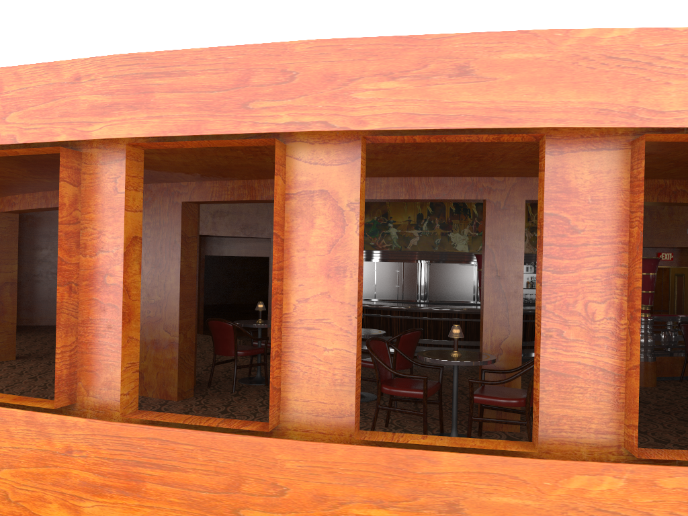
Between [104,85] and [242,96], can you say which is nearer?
[242,96]

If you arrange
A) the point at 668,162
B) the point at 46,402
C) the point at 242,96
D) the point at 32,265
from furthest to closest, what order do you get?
the point at 32,265, the point at 668,162, the point at 46,402, the point at 242,96

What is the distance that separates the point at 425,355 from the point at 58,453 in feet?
9.02

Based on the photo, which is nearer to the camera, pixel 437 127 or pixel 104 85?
pixel 437 127

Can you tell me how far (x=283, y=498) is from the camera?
2.84m

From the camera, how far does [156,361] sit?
6.23m

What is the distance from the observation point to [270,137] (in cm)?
309

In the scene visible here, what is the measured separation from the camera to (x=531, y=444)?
281cm

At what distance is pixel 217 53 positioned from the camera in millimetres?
2933

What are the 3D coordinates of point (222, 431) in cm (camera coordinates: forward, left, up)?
(315, 64, -87)

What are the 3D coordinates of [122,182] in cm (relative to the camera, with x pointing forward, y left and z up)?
(332, 123, 47)

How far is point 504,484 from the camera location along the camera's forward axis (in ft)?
8.71

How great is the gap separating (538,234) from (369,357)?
938cm

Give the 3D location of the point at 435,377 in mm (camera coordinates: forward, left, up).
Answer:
(7744, -1192, -1451)

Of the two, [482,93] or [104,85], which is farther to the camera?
[104,85]

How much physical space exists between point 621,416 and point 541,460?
0.49m

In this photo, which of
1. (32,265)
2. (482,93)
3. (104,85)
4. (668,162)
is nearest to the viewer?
(482,93)

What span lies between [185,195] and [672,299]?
14.3m

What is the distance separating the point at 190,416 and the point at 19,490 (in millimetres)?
1062

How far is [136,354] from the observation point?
325 centimetres

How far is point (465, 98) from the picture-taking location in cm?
269

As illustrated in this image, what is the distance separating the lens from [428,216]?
1477cm

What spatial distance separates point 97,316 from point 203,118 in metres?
1.30
